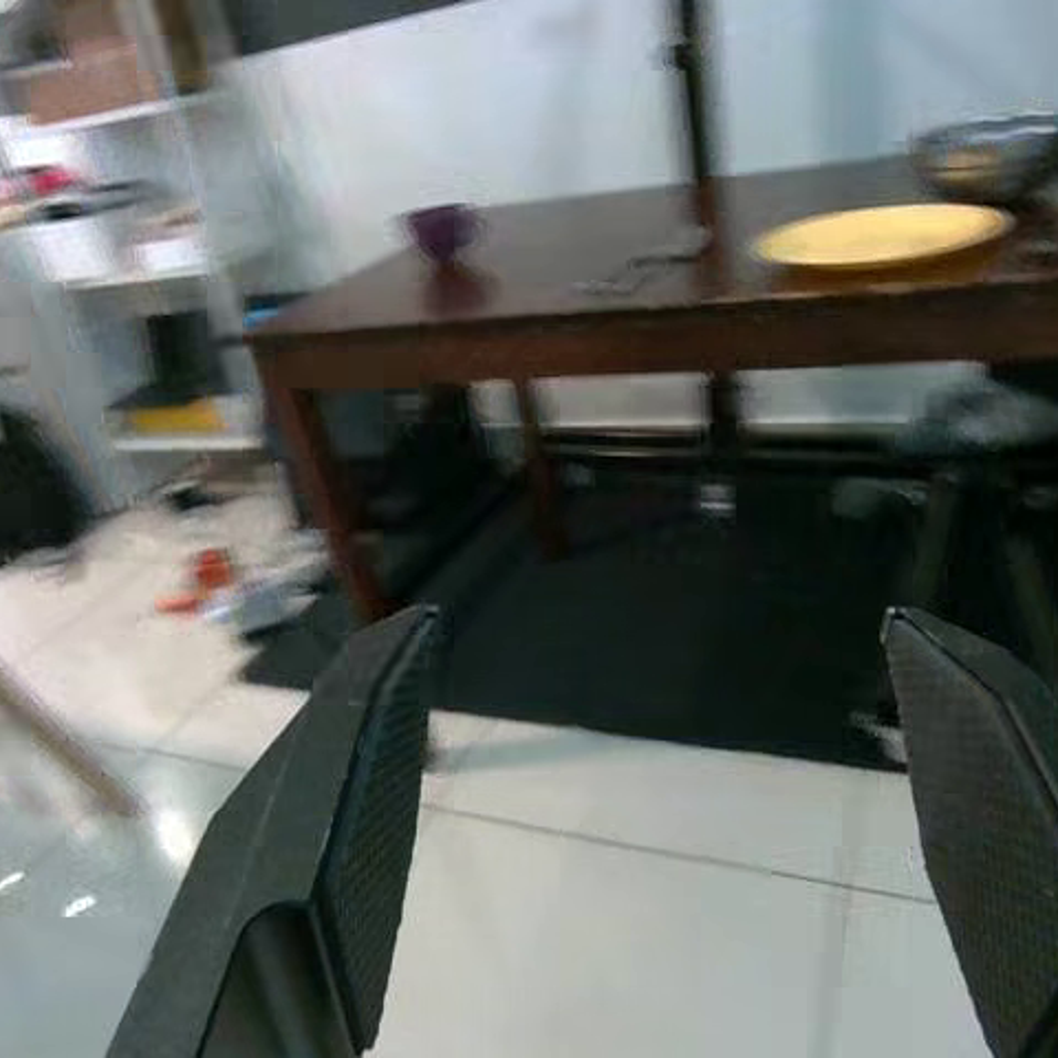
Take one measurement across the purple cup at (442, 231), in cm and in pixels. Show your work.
True span: about 7.8 cm
Edge pixels: (416, 242), (477, 218)
Span in the image = sqrt((477 - 416)^2 + (242 - 218)^2) = 66 px
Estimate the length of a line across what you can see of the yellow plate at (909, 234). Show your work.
True span: about 21.3 cm
Edge pixels: (755, 250), (1011, 224)
Span in the image = sqrt((1011 - 755)^2 + (250 - 224)^2) = 257 px
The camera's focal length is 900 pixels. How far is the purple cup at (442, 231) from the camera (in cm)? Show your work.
Distance = focal length * true span / span in the image = 900 * 7.8 / 66 = 106.4 cm
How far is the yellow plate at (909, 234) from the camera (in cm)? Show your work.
Distance = focal length * true span / span in the image = 900 * 21.3 / 257 = 74.6 cm
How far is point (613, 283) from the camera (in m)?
0.86
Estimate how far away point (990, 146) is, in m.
0.82
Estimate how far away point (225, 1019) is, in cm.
6.1
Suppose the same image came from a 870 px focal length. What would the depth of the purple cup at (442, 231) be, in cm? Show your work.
Distance = focal length * true span / span in the image = 870 * 7.8 / 66 = 102.8 cm
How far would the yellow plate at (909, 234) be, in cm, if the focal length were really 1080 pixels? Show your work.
Distance = focal length * true span / span in the image = 1080 * 21.3 / 257 = 89.5 cm
